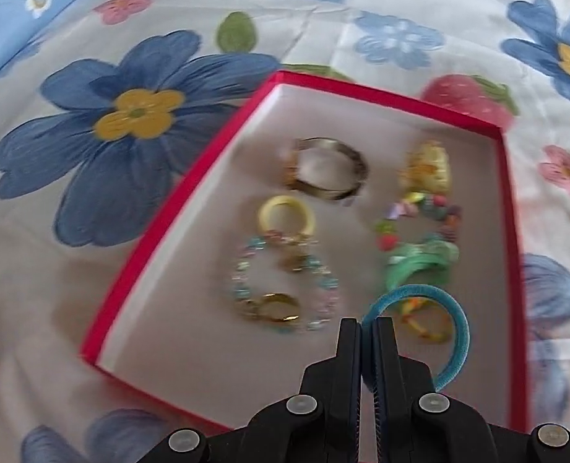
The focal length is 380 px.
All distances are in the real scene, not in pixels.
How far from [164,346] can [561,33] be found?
2.215 ft

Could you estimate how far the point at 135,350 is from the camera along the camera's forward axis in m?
0.192

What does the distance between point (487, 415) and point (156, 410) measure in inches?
6.54

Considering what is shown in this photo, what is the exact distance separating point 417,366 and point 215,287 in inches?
5.79

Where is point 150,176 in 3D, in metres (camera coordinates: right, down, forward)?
(-0.100, -0.039, 0.268)

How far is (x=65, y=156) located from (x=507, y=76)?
48.4 centimetres

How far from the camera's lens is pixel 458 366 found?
0.113 m

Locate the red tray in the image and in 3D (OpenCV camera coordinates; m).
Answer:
(513, 242), at (0.143, 0.007, 0.209)

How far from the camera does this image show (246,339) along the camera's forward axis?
19.8cm

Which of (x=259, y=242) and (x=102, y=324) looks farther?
(x=259, y=242)

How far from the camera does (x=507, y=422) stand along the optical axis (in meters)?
0.149

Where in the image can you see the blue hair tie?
[420,328]

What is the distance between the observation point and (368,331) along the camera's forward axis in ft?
0.393

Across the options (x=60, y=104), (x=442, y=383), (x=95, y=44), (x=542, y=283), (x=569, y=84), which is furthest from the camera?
(x=569, y=84)

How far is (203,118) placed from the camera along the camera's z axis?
30.7 cm

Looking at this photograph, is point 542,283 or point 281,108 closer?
point 542,283

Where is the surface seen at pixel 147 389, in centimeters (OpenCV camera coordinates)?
(-7.5, 8.0, 17.8)

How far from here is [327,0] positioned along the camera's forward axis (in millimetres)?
435

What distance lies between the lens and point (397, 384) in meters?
0.084
